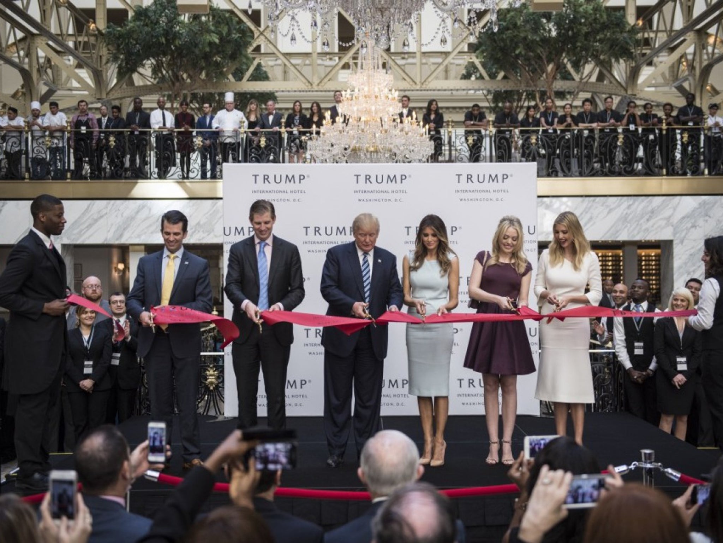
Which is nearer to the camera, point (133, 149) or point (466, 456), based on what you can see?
point (466, 456)

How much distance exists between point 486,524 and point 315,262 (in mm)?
3420

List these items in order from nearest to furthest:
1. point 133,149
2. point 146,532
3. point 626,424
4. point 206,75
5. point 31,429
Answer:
1. point 146,532
2. point 31,429
3. point 626,424
4. point 133,149
5. point 206,75

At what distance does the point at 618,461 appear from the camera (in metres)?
6.33

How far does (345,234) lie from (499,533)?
350 cm

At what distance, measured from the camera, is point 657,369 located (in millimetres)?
8234

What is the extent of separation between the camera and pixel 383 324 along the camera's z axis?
625 cm

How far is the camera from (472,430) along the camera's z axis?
7.65 metres

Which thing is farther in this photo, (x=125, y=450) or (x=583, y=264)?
(x=583, y=264)

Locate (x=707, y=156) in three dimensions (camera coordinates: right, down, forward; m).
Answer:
(5.54, -1.84, 15.09)

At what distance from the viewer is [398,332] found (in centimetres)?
808

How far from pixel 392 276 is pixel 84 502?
11.5 feet

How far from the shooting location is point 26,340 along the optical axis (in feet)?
18.3

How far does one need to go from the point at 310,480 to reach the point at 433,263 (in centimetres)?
162

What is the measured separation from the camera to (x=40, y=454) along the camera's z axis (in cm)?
562

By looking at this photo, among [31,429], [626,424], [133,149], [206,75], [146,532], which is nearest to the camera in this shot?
[146,532]

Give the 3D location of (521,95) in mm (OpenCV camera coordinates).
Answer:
(3596, -3962, 21234)

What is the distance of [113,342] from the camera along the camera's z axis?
7992 mm

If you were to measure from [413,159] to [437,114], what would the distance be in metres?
2.01

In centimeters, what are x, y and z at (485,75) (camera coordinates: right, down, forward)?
(276, -435, 2091)

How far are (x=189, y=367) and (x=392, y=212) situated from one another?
2.85 meters

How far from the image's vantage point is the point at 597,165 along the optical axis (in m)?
15.2
